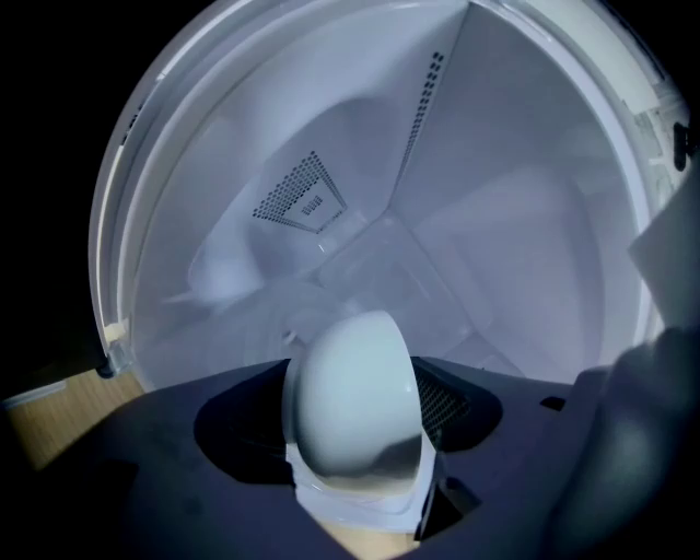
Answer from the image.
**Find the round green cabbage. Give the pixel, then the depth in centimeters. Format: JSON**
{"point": null, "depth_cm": null}

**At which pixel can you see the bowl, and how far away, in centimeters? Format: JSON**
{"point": [350, 400], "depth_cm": 5.7}

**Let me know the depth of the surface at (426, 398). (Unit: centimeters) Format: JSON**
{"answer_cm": 6.8}

